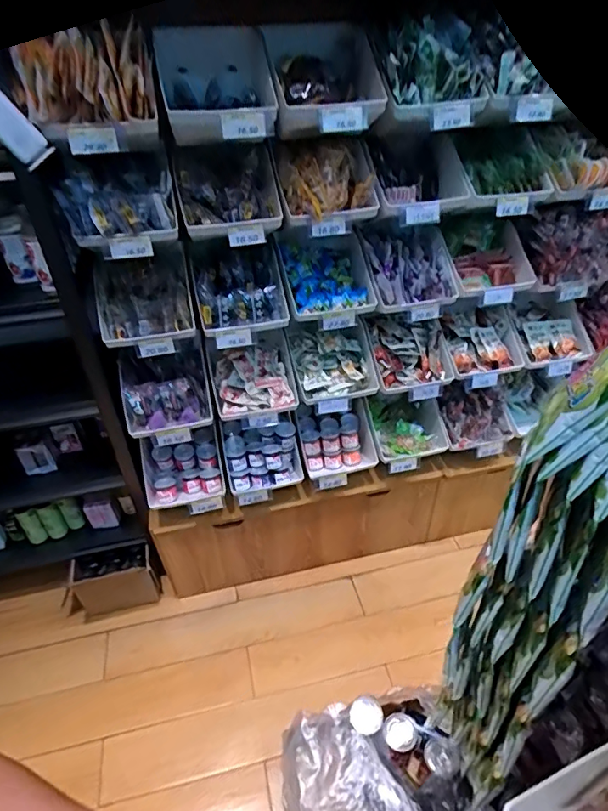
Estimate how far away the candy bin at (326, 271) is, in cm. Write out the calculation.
Endpoints: (282, 276), (370, 276)
Physical size ~ 22.6 cm
Size in pixels = 370 - 282 = 88 px
Focal length ~ 480 px
Distance = focal length * physical size / size in pixels = 480 * 22.6 / 88 = 123.3 cm
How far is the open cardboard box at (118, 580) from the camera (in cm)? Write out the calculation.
Endpoints: (62, 602), (160, 579)
Physical size ~ 32.1 cm
Size in pixels = sqrt((160 - 62)**2 + (602 - 579)**2) = 101 px
Distance = focal length * physical size / size in pixels = 480 * 32.1 / 101 = 152.6 cm
